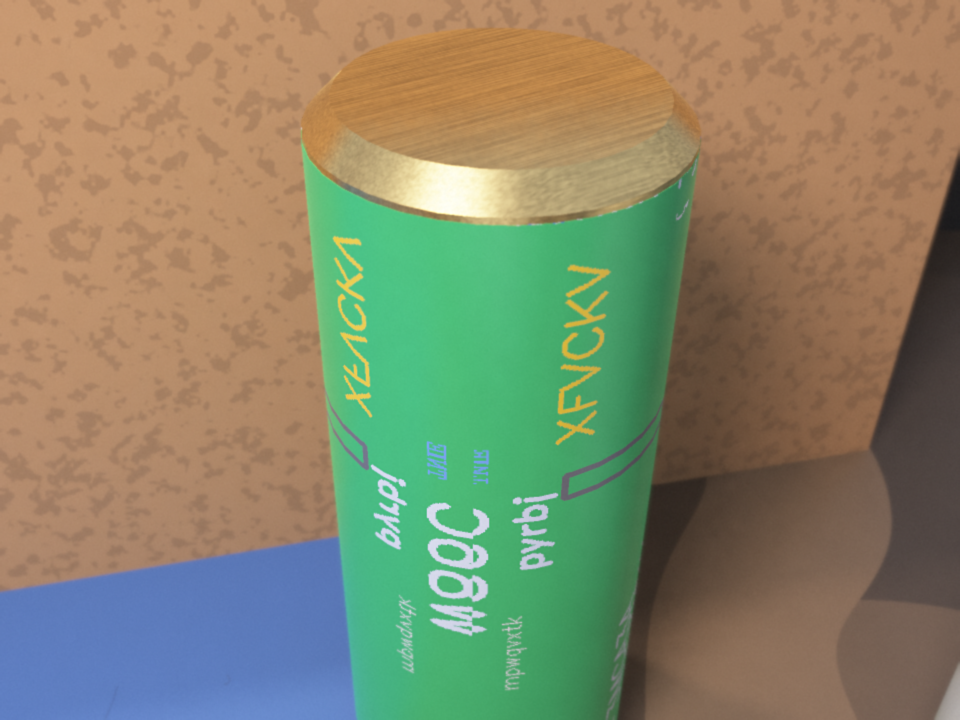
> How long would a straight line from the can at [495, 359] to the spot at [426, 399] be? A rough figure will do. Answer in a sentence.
They're about 12 mm apart.
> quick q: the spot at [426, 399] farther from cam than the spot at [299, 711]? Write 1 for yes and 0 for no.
0
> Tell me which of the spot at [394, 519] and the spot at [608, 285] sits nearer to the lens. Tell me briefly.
The spot at [608, 285], I think.
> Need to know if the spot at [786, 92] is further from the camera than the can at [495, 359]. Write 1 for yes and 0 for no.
1
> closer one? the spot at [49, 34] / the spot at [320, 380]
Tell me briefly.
The spot at [49, 34], by the look of it.
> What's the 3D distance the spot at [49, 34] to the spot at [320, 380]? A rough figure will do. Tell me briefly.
Roughly 87 mm in a straight line.
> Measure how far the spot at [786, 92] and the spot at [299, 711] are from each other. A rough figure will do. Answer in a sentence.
The distance is about 159 mm.
